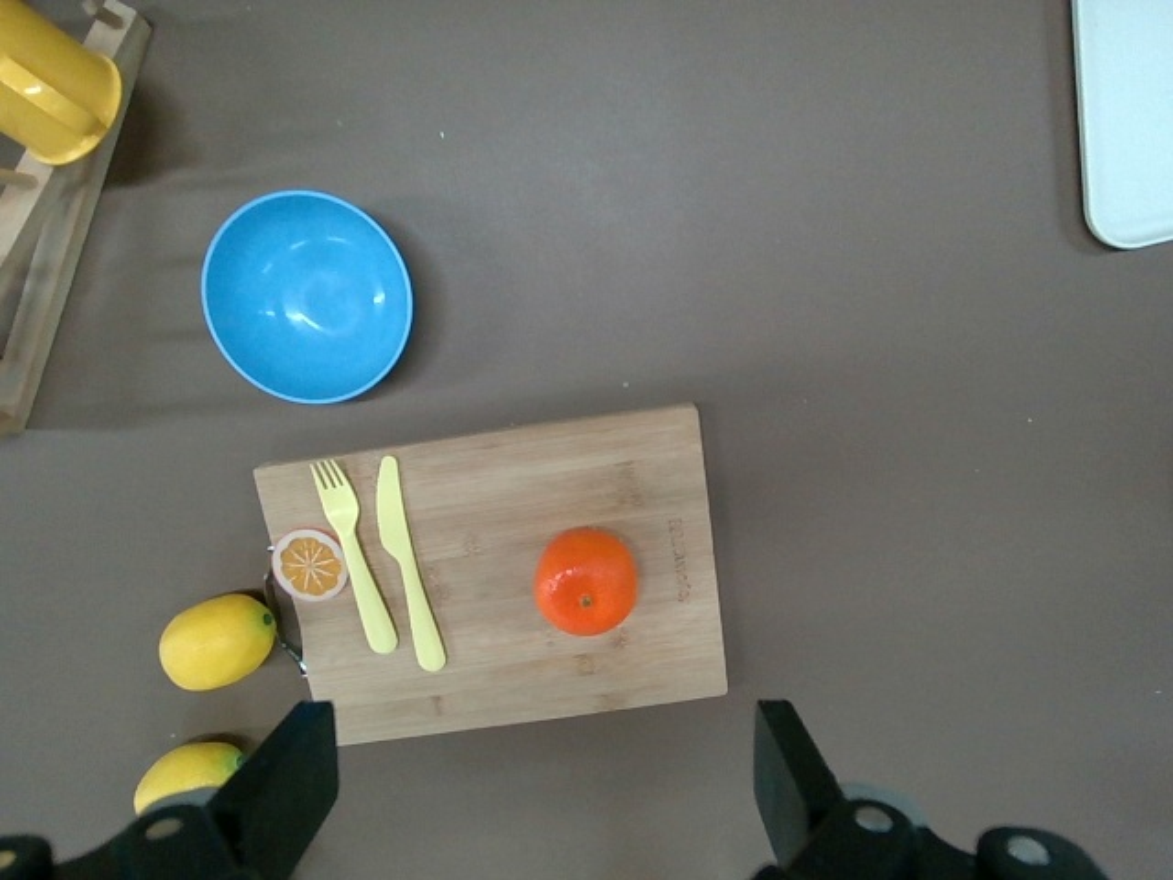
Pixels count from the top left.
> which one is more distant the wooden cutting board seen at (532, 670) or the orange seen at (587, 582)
The wooden cutting board is the farther one.
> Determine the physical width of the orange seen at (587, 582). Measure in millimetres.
72 millimetres
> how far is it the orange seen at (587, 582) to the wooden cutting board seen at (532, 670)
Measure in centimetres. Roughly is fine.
That's roughly 12 centimetres.
